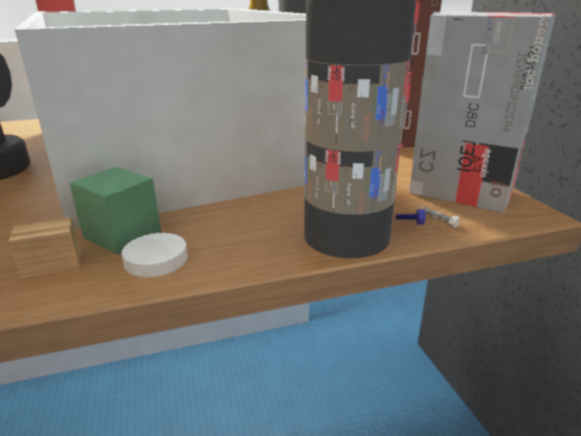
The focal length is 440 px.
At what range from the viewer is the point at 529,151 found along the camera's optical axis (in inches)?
32.65

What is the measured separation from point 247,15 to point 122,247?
0.466m

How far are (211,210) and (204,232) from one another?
0.149 ft

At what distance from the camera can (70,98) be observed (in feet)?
1.192

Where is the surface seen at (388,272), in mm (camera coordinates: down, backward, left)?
(44, -364, -80)

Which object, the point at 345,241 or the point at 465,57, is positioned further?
the point at 465,57

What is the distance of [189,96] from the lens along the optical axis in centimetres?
40.3

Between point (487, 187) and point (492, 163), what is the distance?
2.5 centimetres

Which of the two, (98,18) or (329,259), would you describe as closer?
(329,259)

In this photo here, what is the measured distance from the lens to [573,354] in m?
0.797

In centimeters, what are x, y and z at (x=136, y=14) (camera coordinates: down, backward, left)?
(-32.2, -70.2, 24.4)

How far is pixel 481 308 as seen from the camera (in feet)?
3.368

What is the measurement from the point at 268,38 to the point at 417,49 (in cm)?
23.8

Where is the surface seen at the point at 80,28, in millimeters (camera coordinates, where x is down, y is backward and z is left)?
(-148, -346, 165)

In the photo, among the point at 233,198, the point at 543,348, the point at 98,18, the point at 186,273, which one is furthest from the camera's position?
the point at 543,348

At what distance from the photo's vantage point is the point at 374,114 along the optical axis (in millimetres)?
308

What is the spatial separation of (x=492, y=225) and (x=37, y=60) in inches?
16.11

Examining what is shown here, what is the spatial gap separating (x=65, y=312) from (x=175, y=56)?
0.227m

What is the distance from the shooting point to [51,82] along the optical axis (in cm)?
35.3

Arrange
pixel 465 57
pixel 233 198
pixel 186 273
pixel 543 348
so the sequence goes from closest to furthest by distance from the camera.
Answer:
pixel 186 273 → pixel 465 57 → pixel 233 198 → pixel 543 348

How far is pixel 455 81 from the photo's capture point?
1.338ft

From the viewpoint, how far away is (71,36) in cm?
34.6

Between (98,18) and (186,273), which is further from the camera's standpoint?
(98,18)
